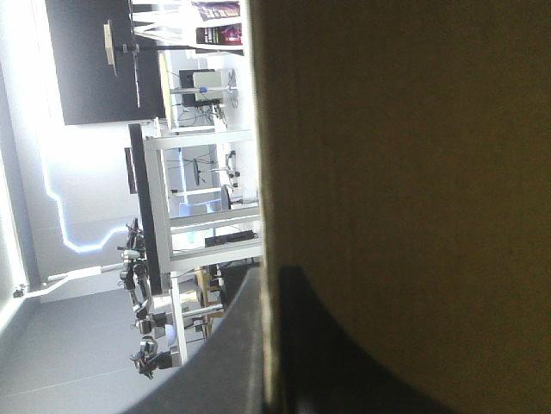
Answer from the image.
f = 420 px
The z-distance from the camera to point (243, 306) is 0.09 m.
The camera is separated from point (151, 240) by 1.88 m.
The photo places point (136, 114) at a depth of 4.26 m.
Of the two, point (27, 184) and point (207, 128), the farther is point (207, 128).
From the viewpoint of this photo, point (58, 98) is 4.10 m away.
